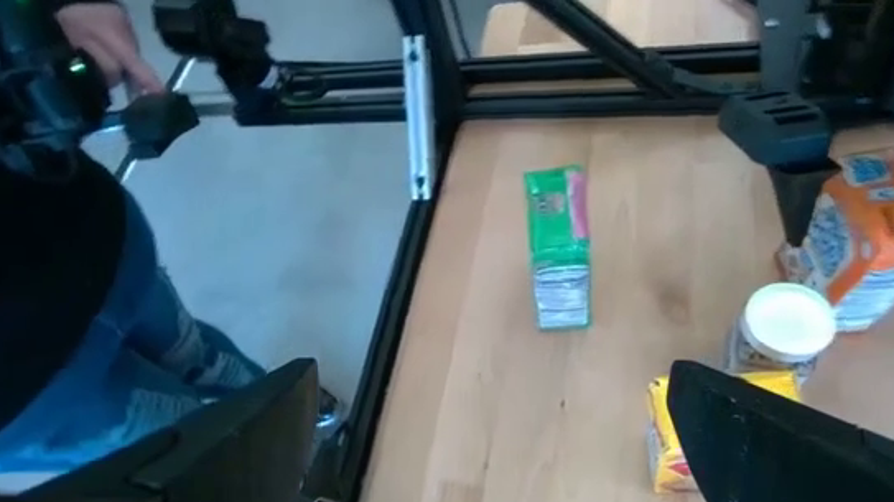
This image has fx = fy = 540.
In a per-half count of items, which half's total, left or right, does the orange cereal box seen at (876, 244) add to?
right
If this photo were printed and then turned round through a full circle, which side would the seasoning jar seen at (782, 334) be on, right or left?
right
